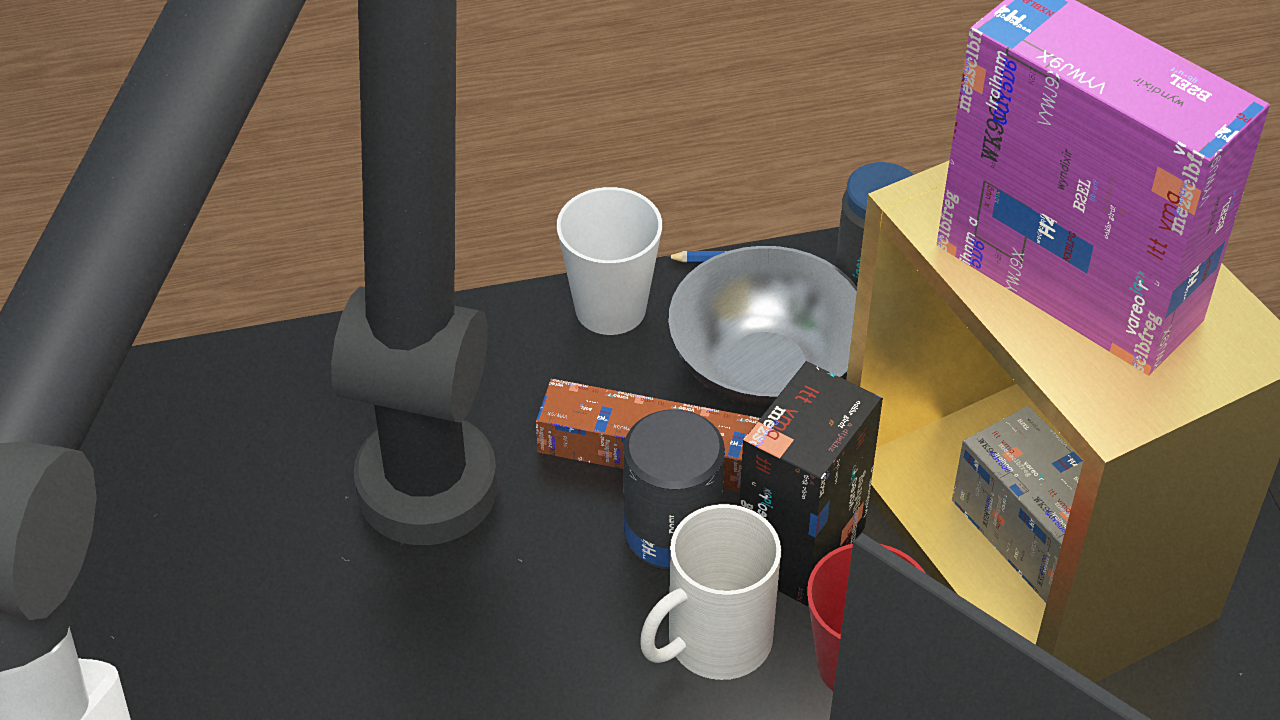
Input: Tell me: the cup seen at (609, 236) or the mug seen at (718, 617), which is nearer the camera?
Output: That would be the mug.
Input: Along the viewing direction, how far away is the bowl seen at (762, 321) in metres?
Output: Somewhere near 1.77 meters.
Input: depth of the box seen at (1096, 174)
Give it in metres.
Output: The box seen at (1096, 174) sits about 1.28 meters away.
